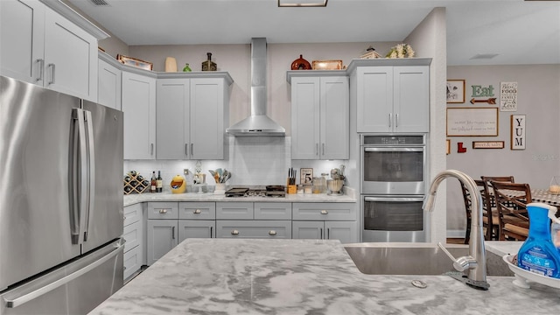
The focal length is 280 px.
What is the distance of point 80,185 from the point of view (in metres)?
1.68

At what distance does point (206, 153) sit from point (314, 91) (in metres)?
1.57

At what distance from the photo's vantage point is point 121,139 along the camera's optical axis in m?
2.20

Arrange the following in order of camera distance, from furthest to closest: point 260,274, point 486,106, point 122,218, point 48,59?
point 486,106
point 122,218
point 48,59
point 260,274

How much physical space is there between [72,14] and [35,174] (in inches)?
51.2

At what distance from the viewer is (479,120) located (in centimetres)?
471

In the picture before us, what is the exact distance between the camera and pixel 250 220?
3131mm

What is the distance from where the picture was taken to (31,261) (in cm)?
142

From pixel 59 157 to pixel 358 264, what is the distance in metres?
1.75

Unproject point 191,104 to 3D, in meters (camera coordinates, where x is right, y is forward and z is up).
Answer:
(-1.13, 3.51, 0.67)

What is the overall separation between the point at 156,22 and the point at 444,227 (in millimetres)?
3939

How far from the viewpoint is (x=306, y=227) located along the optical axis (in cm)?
310

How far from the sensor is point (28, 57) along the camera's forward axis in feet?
5.61

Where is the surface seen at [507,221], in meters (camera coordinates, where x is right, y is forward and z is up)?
(2.61, 3.17, -0.74)

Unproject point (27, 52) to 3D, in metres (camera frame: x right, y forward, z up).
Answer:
(-1.56, 1.70, 0.64)

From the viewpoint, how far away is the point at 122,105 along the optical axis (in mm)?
3277

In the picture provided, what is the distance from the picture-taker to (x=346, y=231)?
10.1ft

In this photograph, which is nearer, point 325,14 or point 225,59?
point 325,14

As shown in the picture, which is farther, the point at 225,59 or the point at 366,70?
the point at 225,59

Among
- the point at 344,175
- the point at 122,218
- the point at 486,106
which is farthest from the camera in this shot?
the point at 486,106

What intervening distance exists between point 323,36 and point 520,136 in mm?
3878

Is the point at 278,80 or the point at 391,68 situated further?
the point at 278,80

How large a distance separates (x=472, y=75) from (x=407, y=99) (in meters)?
2.65
